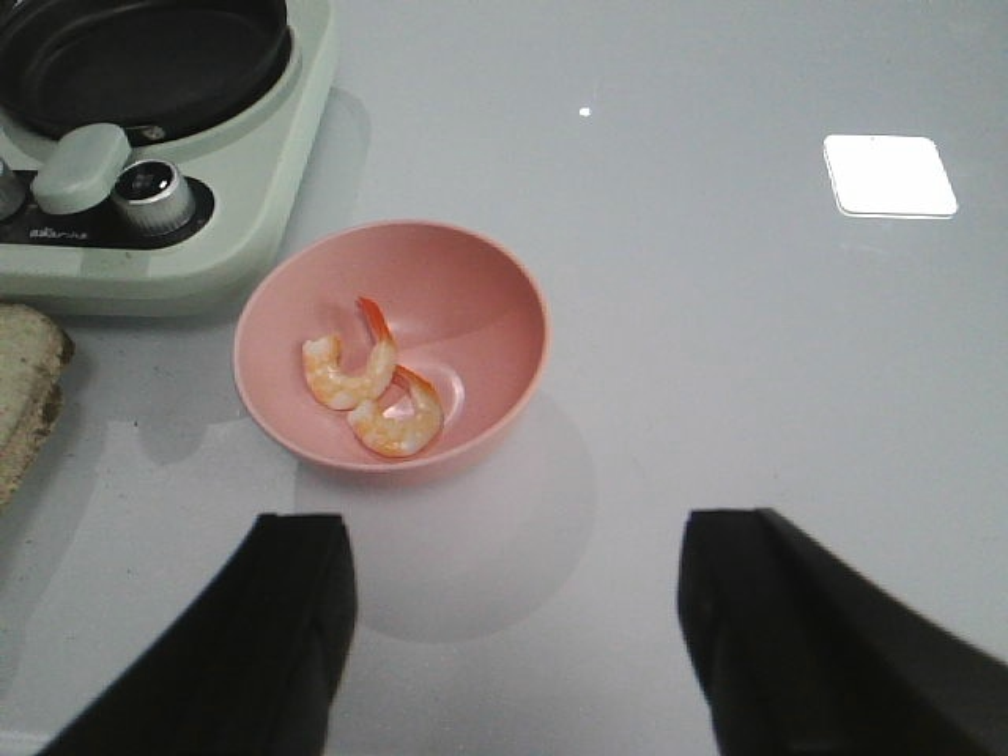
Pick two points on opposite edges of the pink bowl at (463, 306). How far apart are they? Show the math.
True size ≈ 13.3 cm
Edge pixels: (240, 319), (539, 374)
Size in pixels = √((539 − 240)² + (374 − 319)²) = 304 px
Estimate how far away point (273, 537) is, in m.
0.100
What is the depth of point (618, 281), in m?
0.424
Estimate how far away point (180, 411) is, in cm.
38.1
